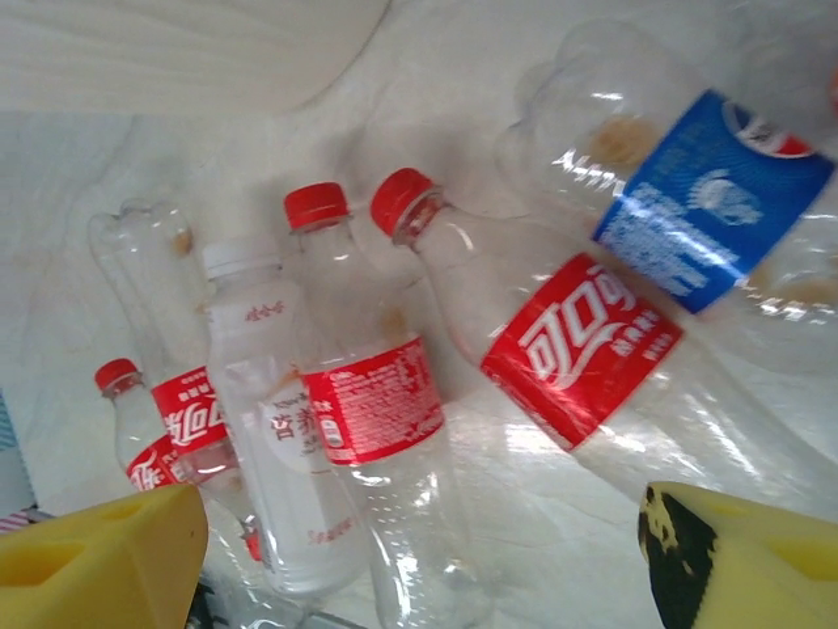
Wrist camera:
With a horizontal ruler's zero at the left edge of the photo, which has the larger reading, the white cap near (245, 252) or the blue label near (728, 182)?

The blue label.

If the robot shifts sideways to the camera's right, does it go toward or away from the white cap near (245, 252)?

Away from.

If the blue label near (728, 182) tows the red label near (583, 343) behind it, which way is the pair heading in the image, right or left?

Right.

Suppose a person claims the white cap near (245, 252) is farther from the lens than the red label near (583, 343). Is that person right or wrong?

Right.

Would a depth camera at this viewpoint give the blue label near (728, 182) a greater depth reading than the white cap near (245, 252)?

No.

